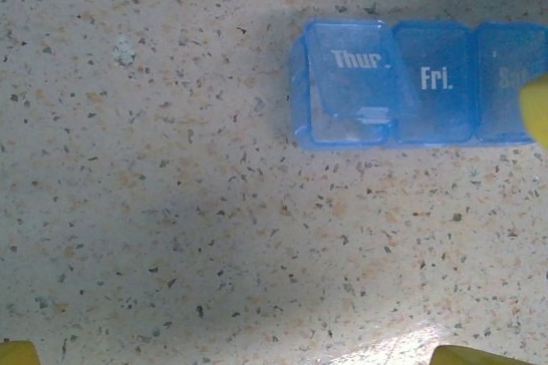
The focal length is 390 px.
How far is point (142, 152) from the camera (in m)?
0.14
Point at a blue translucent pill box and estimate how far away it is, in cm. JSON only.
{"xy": [415, 82], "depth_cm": 12.4}
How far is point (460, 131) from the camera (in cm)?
12.7
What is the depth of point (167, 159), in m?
0.14
